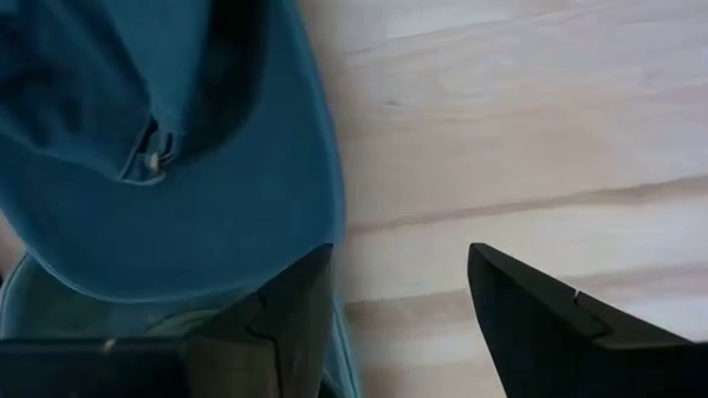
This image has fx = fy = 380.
Input: How far forward along the gripper's pointing direction does the hat at <103, 115> sit relative to the gripper's fingertips?
Output: 7.6 centimetres
Input: What horizontal-and-vertical displacement aligns the gripper with the hat at <103, 115>?
Output: left by 12.9 centimetres, then up by 2.8 centimetres
